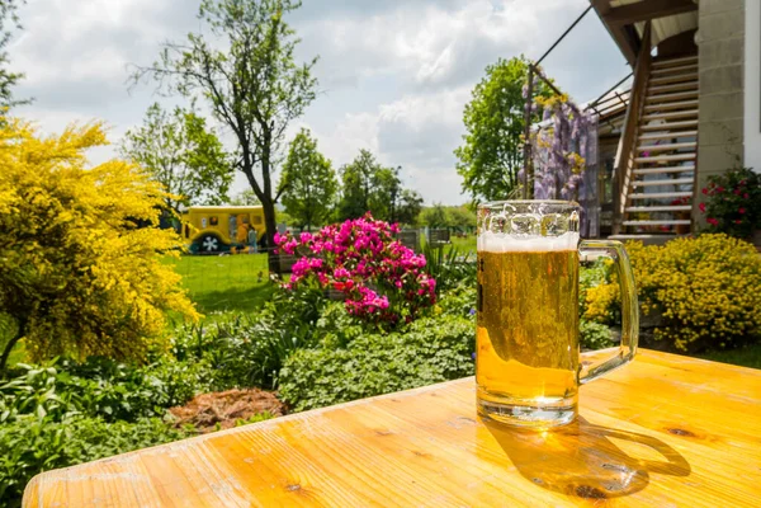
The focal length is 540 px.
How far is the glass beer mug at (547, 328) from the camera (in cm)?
77.7
